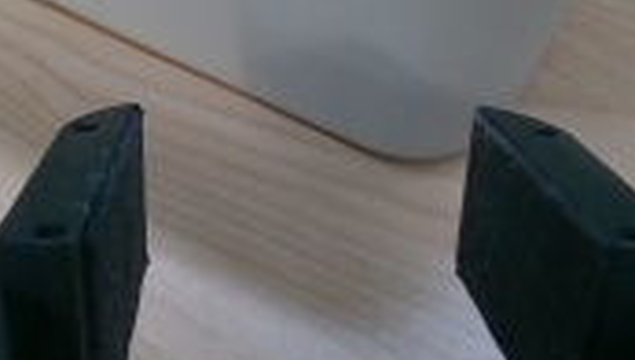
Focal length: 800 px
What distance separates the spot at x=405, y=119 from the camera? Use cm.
16.8

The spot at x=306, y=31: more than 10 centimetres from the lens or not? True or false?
true

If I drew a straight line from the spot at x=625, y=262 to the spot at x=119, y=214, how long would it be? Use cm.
5.0

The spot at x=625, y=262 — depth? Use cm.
7.5

